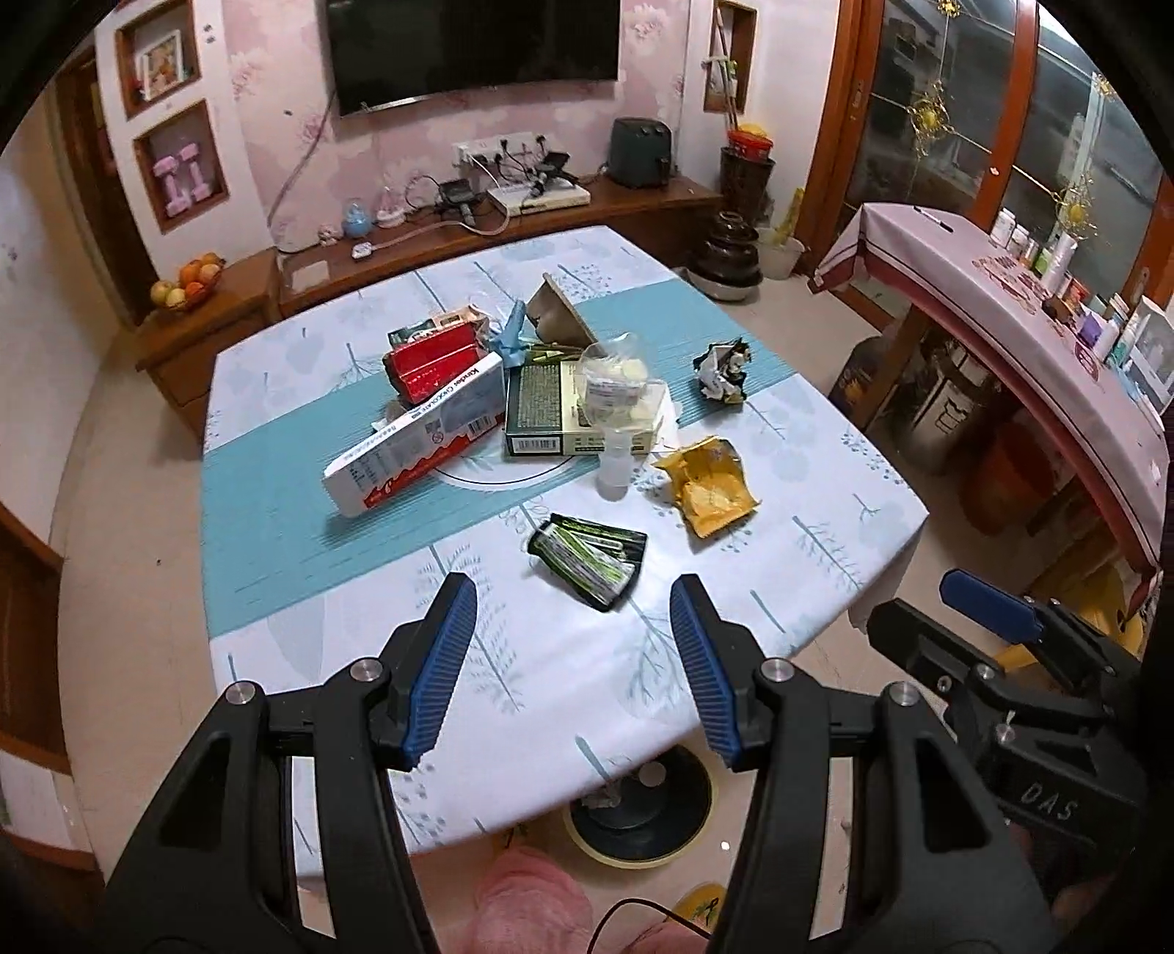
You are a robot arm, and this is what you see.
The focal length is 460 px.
Input: Could you estimate how far the green-and-black wrapper at <591, 558> is from the camera?
Output: It's 330 millimeters away.
Input: which of the wooden TV bench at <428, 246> and the yellow wrapper at <709, 481> does the camera see from farther away
Output: The more distant is the wooden TV bench.
Input: Teleop here, how wide is the green-and-black wrapper at <591, 558> so I can set the jaws?
Output: Close to 58 millimeters.
Input: What's farther from the viewpoint: the white-and-red chocolate box at <419, 441> or the crumpled foil wrapper at <723, 371>?
Output: I'd go with the crumpled foil wrapper.
Input: What distance is the red box at <434, 364> from the camera at?
Output: 404 millimeters.
Input: How far from the camera would you say the green box at <536, 412> is?
Output: It's about 403 millimeters away.
